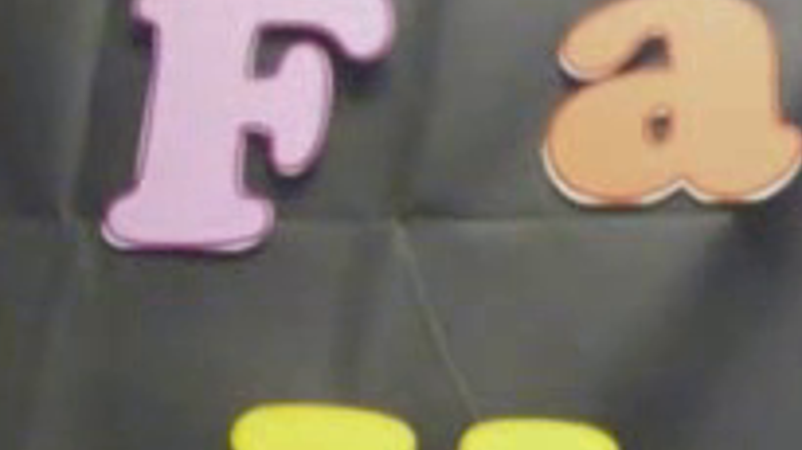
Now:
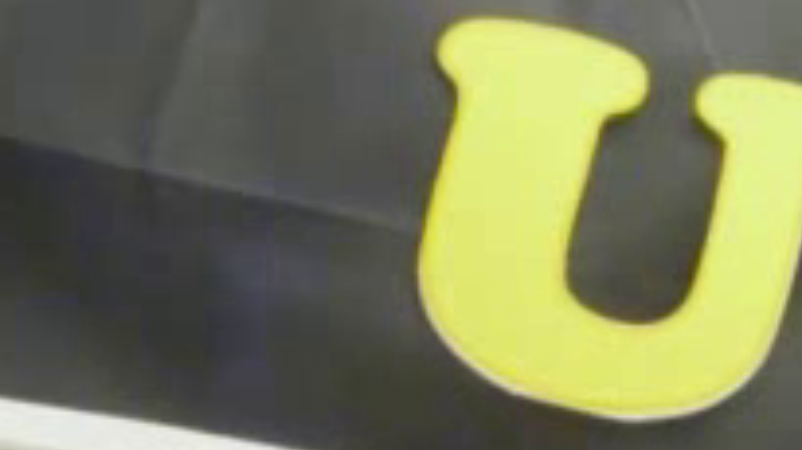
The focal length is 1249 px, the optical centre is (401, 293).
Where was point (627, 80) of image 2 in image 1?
[397, 443]
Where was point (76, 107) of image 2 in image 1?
out of view
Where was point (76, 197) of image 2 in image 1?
out of view
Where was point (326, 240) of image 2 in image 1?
out of view
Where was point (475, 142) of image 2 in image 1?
out of view
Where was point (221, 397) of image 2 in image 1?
out of view
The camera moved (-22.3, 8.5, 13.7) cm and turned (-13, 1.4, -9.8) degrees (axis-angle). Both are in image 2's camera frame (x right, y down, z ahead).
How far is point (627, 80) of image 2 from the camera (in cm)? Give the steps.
Match in image 1: (397, 443)
Lens distortion: too large to triangulate
Depth ~ 101.8 cm
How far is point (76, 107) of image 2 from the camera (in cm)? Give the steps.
Match in image 1: out of view, so can't triangulate
Depth ~ 110.3 cm
